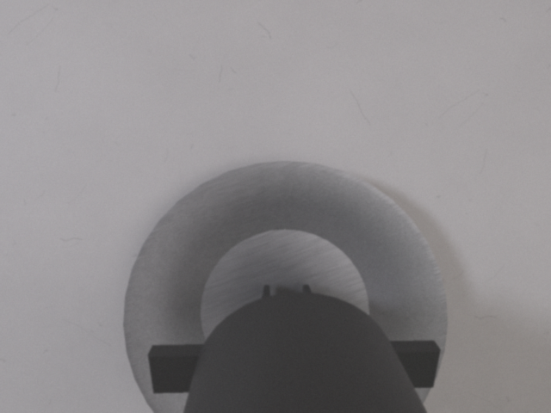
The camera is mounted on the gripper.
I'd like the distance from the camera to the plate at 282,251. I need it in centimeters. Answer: It's about 17.5 cm away.
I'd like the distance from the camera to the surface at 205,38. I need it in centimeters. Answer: 17.3 cm or so.
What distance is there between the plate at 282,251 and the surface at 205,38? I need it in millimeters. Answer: It comes to 127 mm.
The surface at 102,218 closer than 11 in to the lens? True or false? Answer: True
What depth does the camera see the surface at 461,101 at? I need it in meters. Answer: 0.175 m, roughly.
